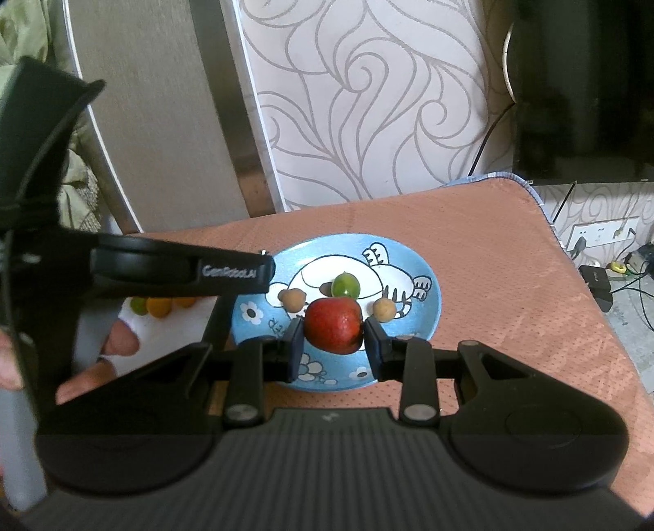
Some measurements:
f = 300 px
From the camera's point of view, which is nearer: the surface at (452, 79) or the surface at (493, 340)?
the surface at (493, 340)
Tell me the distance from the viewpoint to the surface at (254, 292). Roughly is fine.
~6 inches
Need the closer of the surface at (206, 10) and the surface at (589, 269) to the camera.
the surface at (206, 10)
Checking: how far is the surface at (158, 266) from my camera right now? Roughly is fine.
~4 inches
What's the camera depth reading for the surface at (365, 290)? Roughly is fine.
~13 inches
